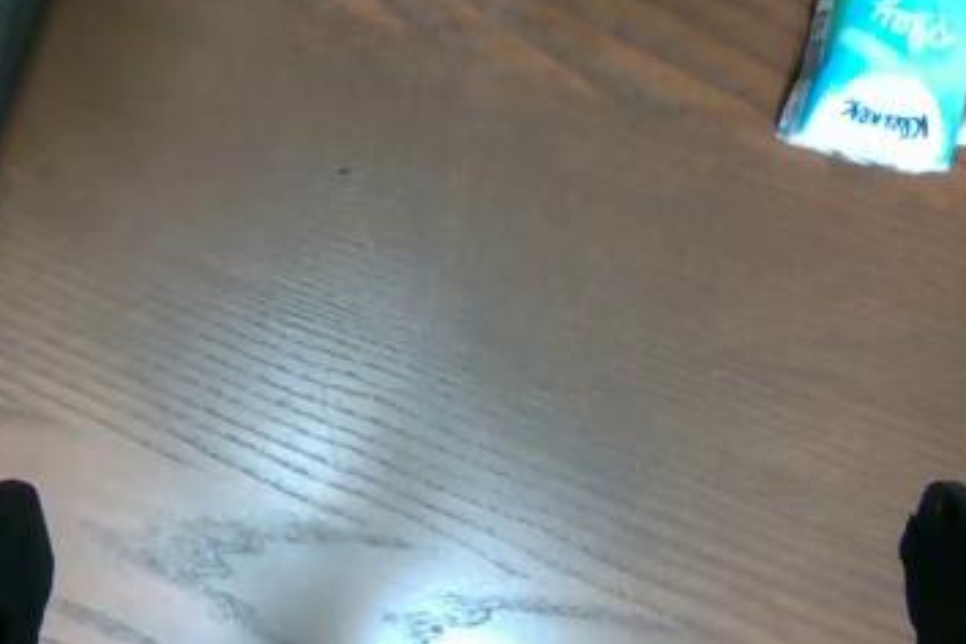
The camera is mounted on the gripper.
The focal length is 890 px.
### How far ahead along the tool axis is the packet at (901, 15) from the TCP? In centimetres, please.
21.2 cm.

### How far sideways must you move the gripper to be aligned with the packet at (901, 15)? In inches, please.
5.4 in right.

